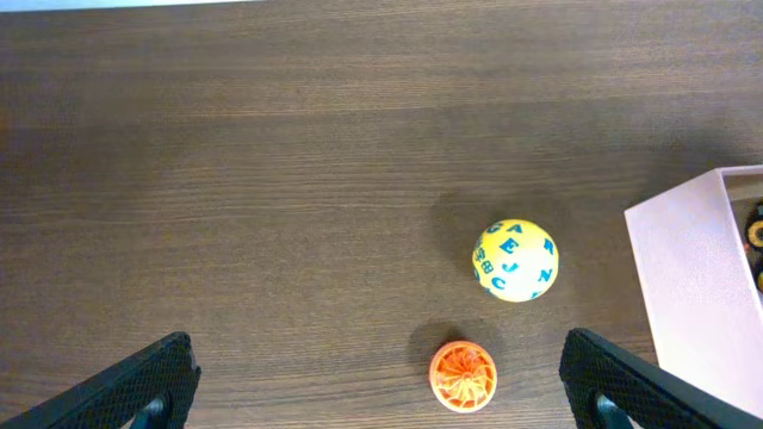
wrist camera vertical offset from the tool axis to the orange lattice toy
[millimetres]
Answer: 166 millimeters down relative to the gripper axis.
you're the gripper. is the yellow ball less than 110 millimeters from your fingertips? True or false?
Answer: false
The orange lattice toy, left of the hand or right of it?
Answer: Pretty sure it's right.
